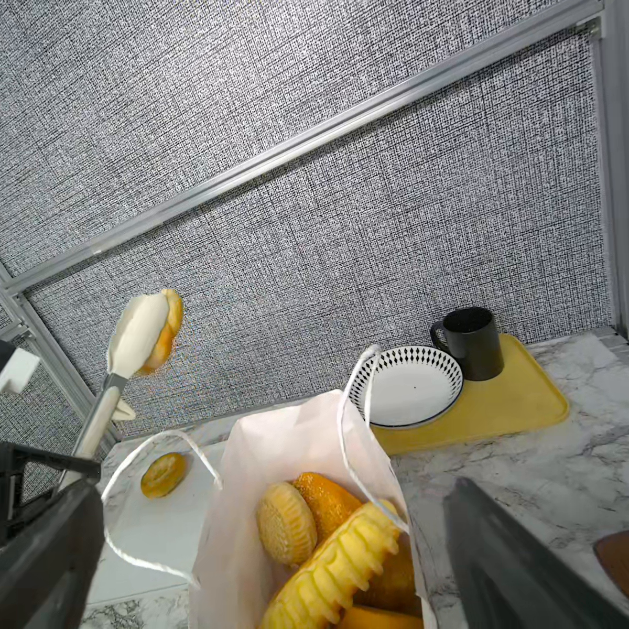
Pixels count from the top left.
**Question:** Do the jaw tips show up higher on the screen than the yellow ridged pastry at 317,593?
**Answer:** Yes

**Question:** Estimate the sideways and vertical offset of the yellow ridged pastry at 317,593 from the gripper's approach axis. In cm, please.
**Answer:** Right 3.5 cm; down 22.2 cm

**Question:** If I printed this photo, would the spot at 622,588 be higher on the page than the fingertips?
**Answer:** No

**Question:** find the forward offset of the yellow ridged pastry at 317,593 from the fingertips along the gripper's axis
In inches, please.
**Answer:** ~3.5 in

